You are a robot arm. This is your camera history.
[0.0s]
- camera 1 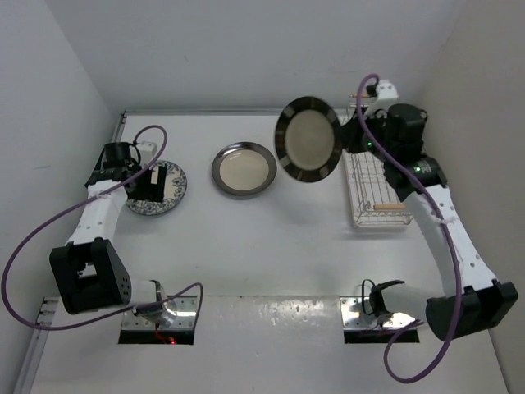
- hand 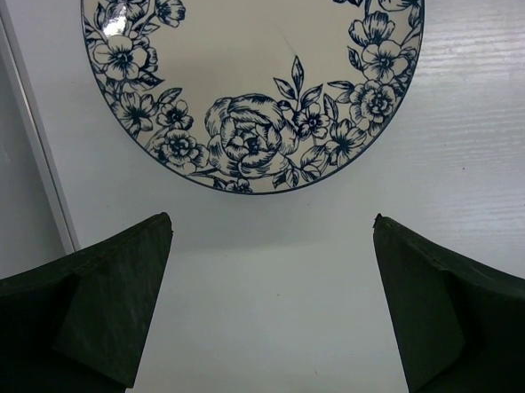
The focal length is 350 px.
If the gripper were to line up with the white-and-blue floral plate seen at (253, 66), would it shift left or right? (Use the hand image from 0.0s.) To reach the white-and-blue floral plate seen at (253, 66), the hand has to go left.
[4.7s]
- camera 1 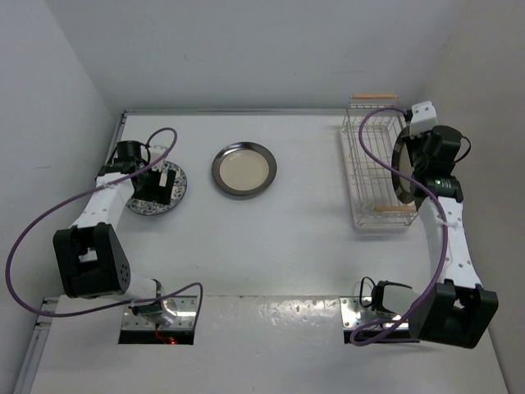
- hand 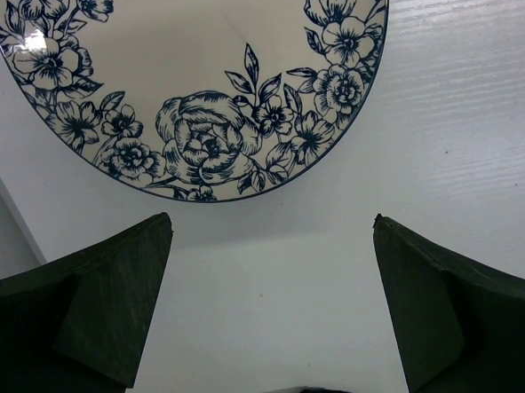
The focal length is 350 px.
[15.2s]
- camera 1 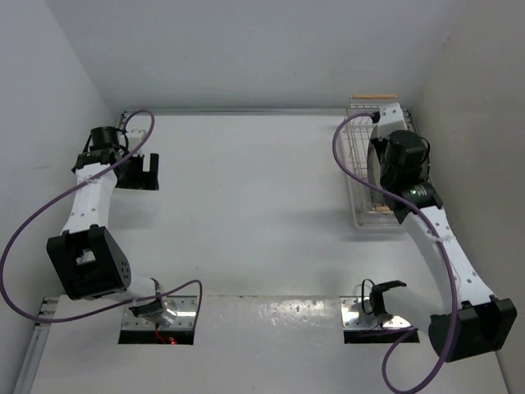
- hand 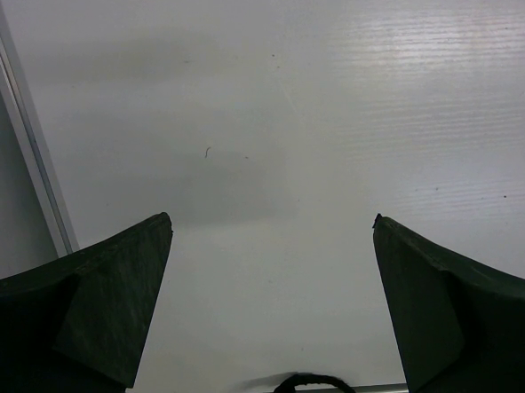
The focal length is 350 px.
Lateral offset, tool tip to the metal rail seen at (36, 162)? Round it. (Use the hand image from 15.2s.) Seen from the wrist camera, the metal rail seen at (36, 162) is offset from the fingertips by 0.21 metres to the left.
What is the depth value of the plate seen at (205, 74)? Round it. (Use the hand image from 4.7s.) The range from the camera to the plate seen at (205, 74) is 0.21 metres.
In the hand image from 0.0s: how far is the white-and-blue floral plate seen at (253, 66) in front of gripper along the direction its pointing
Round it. Along the gripper's pointing direction, the white-and-blue floral plate seen at (253, 66) lies ahead of the fingertips by 0.13 metres.
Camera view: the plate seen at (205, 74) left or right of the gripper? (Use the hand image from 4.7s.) For alignment with the plate seen at (205, 74), the direction of travel is left.
